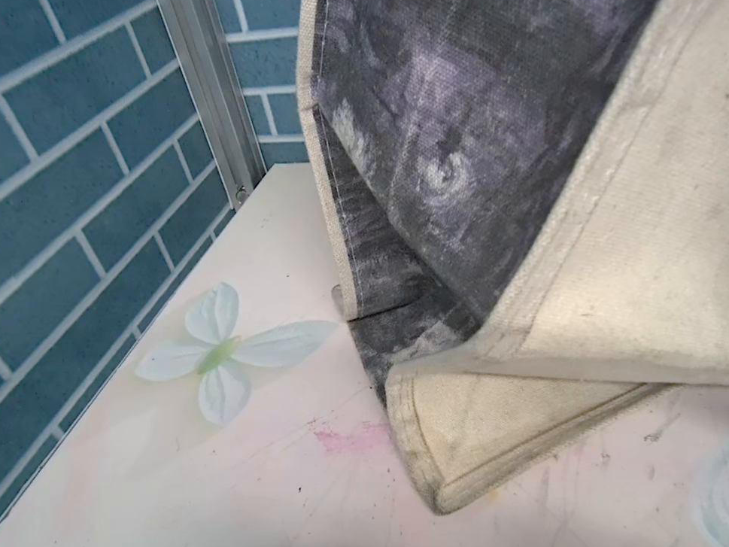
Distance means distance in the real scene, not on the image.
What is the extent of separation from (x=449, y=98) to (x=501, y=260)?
52mm

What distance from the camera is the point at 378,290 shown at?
0.251 metres

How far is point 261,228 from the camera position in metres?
0.399

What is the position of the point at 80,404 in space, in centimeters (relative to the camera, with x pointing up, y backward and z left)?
(-8.4, -33.9, 19.1)

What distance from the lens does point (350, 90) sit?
21.0 cm

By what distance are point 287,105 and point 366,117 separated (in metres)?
0.285

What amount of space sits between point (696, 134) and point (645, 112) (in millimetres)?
18

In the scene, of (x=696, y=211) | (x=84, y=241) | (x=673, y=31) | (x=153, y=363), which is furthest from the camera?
(x=84, y=241)

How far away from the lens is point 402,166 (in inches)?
7.31

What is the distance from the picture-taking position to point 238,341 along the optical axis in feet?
0.988

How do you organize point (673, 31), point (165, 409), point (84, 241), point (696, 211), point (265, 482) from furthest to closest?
point (84, 241) > point (165, 409) > point (265, 482) > point (696, 211) > point (673, 31)

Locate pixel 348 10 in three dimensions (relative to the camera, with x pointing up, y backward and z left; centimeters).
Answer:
(9.1, -20.4, 0.6)

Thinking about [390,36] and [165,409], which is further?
[165,409]

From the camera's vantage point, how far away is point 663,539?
0.563 ft

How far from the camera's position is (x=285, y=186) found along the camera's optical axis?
44.4cm

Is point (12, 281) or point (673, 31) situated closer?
point (673, 31)

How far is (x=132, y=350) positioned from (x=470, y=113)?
0.248 m

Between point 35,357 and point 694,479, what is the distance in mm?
354

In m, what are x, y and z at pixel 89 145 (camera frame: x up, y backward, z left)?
(0.076, -0.352, 0.181)

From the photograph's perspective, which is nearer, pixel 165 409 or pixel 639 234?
pixel 639 234

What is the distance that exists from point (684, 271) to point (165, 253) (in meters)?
0.371

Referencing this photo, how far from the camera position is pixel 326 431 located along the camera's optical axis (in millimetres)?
236

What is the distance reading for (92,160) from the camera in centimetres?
35.3
